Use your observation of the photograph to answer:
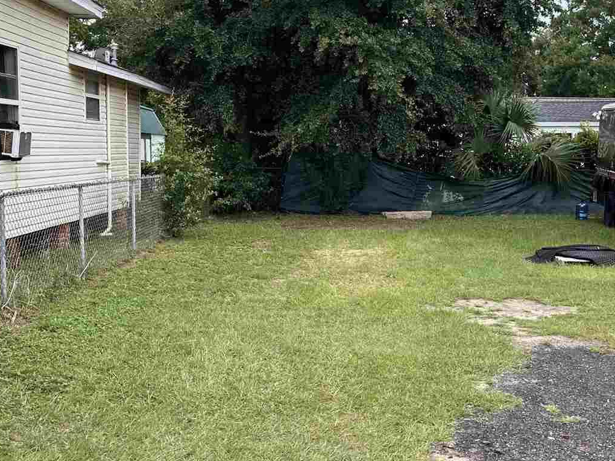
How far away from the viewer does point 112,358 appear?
5.29m

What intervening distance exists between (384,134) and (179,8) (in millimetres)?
5391

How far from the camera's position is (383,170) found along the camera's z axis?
53.7 feet

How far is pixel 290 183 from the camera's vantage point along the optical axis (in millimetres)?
16650

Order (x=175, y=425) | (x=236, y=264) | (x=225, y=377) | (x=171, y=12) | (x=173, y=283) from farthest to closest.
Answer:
(x=171, y=12), (x=236, y=264), (x=173, y=283), (x=225, y=377), (x=175, y=425)

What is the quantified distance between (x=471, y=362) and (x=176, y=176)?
729cm

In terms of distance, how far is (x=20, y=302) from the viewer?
6636 mm

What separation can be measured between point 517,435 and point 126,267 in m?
5.99

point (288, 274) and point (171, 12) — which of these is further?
point (171, 12)

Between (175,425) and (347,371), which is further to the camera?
(347,371)

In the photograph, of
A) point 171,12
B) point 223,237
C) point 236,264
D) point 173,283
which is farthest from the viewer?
point 171,12

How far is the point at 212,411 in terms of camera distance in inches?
170

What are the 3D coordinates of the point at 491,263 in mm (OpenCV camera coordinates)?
(2538, 453, 9790)

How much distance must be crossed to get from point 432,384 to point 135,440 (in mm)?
1929

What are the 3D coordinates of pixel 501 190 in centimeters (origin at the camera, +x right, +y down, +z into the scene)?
(448, -93, 1626)

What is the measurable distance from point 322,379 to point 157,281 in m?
3.75

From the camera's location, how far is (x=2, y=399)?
4.45m

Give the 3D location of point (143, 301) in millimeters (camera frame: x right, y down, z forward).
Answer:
(-1566, 670, 7171)

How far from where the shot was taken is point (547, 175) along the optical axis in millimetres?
16324

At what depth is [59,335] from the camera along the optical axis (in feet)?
18.9

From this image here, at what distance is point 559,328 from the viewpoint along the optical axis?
20.7 feet

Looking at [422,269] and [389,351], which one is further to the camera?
[422,269]

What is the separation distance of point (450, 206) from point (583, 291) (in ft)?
27.9
